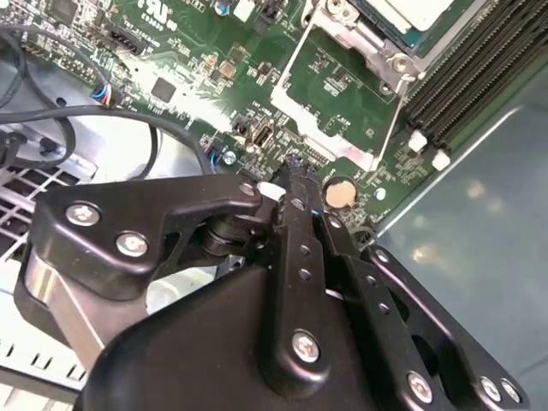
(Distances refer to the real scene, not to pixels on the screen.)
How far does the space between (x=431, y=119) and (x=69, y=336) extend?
0.201m

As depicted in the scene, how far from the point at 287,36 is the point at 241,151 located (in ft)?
0.228

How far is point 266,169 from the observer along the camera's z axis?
8.44 inches

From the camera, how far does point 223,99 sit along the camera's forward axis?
0.627 ft

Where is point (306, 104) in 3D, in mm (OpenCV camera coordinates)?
(19, -56, 194)

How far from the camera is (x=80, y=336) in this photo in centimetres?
6.4

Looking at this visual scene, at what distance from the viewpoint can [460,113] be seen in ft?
0.645

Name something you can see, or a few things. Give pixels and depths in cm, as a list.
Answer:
- silver cpu cover (364, 34): 17.0 cm

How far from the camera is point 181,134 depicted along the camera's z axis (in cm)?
18.8

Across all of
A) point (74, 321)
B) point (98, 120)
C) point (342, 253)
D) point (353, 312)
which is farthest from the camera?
point (98, 120)

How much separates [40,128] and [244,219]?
0.592ft

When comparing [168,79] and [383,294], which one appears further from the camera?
[168,79]

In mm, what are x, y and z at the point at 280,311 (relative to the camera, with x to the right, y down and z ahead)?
(2, 21, 68)

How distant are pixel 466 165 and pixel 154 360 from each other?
20.3cm

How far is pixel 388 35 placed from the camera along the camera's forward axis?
0.559ft

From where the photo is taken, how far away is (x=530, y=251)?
0.798 ft

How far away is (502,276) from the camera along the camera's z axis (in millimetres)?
264

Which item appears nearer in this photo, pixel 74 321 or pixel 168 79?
pixel 74 321
